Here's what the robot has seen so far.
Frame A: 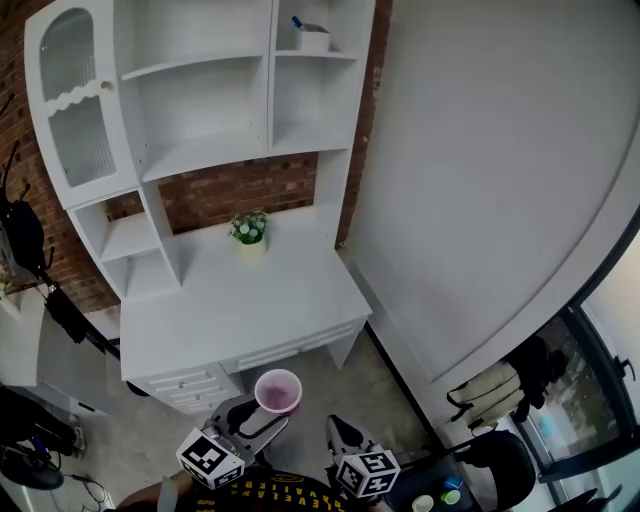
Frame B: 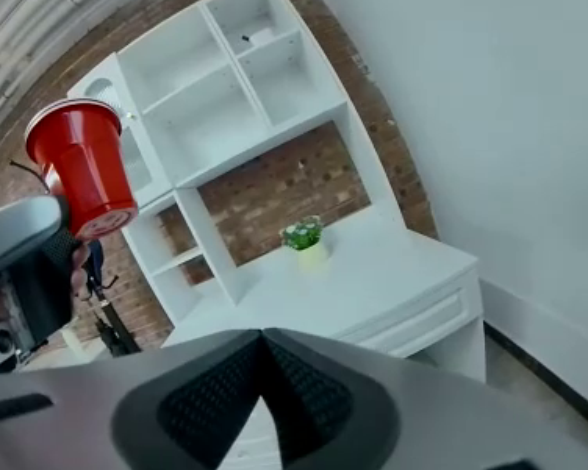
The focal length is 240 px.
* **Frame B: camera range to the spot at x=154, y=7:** 84.1cm
